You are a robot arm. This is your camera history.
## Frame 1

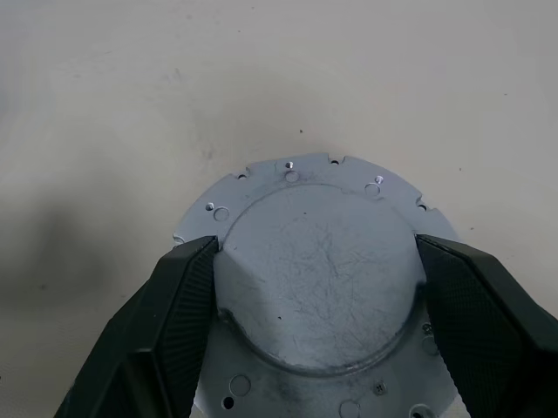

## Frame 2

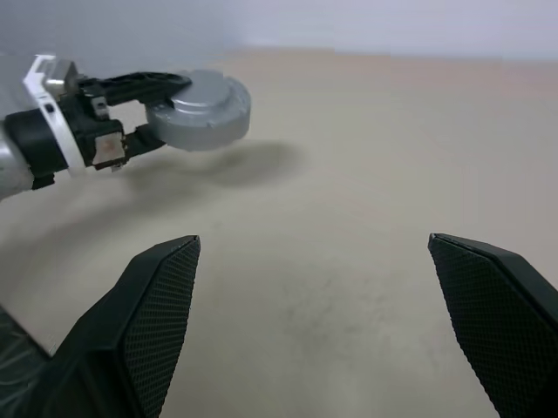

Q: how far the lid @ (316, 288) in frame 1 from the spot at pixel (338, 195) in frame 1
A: 29 mm
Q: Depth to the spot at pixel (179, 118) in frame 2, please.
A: 266 mm
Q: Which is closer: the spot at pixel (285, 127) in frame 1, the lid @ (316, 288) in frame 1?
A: The lid @ (316, 288) in frame 1
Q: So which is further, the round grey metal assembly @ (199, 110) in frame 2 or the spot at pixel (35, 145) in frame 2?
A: The round grey metal assembly @ (199, 110) in frame 2
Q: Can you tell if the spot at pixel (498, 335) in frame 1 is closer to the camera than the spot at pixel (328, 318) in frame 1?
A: Yes
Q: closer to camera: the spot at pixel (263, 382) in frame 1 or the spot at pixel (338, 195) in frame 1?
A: The spot at pixel (263, 382) in frame 1
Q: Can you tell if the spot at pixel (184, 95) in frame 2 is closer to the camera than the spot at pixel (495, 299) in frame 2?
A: No
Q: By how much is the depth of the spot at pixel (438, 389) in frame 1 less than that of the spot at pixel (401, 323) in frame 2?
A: 118 mm
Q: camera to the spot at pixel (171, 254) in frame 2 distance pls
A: 83 mm
